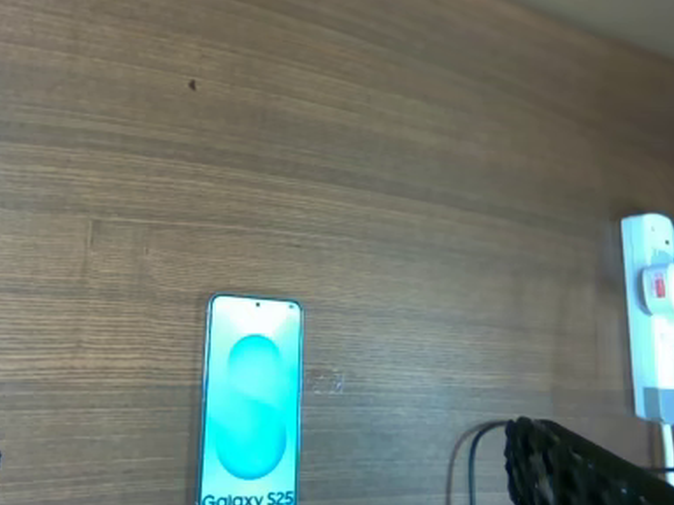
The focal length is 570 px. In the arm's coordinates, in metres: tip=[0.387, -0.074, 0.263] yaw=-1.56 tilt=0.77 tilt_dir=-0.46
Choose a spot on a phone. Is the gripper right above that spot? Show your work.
Phone: pixel (255, 327)
Going straight down, the gripper lands at: (73, 385)
Error right in the picture ≈ 0.116 m
Error up in the picture ≈ 0.040 m
Picture right, in the arm's axes = (cos(yaw), sin(yaw)) = (cos(-1.56), sin(-1.56)) = (0.011, -1.000)
Picture up, in the arm's axes = (-sin(yaw), cos(yaw)) = (1.000, 0.011)
Move = error right × picture right + error up × picture up = 0.116 × (0.011, -1.000) + 0.040 × (1.000, 0.011) = (0.041, -0.116) m
Target = tip + move = (0.387, -0.074) + (0.041, -0.116) = (0.428, -0.190) m
Distance to move = √(0.041² + (-0.116)²) = 0.123 m
Lined up (within 0.02 m)? 0.123 ≥ 0.02, so no
